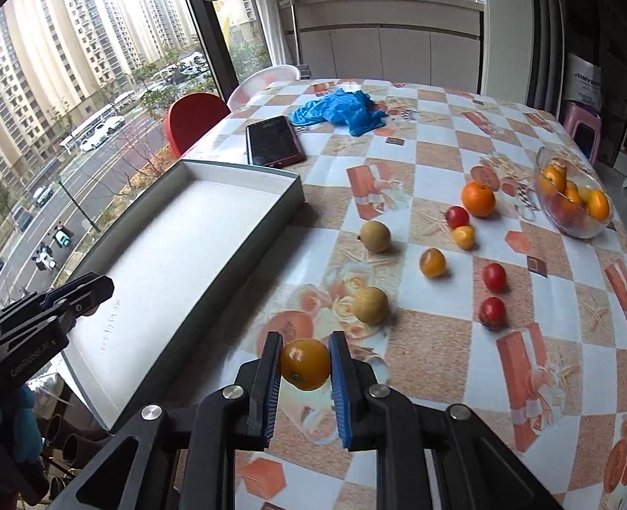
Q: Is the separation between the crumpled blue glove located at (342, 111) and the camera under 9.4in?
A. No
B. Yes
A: A
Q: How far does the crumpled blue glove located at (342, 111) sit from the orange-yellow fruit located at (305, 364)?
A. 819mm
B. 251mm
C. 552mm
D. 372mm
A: D
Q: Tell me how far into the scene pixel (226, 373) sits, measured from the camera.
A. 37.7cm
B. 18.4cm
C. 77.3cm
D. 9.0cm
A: B
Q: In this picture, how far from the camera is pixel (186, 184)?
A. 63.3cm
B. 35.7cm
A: B
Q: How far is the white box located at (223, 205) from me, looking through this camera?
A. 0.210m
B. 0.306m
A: B
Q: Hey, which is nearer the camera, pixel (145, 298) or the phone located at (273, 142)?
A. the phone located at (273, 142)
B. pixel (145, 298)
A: B
